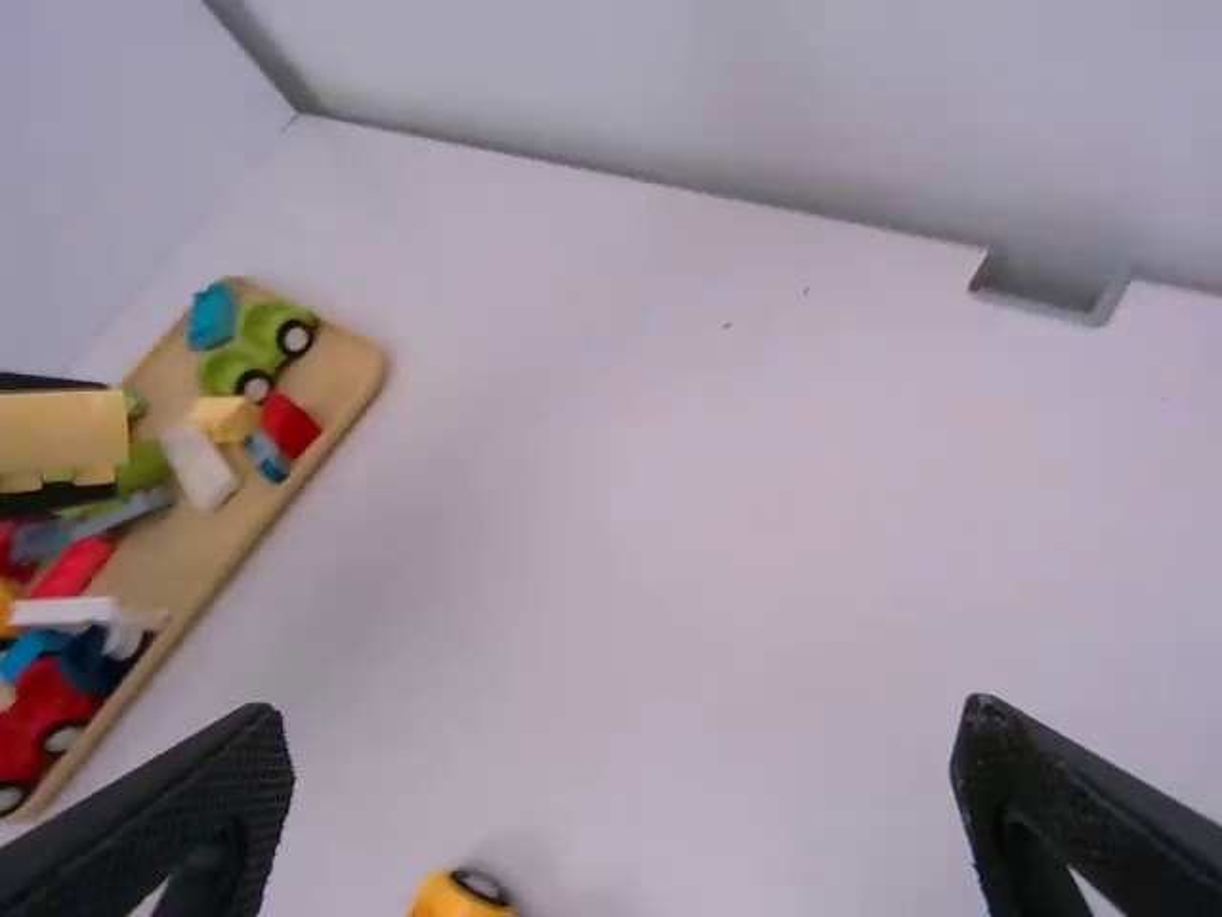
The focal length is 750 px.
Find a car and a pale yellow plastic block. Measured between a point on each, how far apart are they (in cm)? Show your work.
Car: at (264, 335), depth ≈ 56.1 cm
Pale yellow plastic block: at (48, 428), depth ≈ 18.9 cm
Offset across the image ≈ 14.8 cm
Depth offset = 56.1 − 18.9 = 37.2 cm
Distance = √(offset across the image² + depth offset²) = √(14.8² + 37.2²) = 40.0 cm
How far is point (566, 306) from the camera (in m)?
0.491
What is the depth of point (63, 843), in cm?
6.1
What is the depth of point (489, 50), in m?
0.553
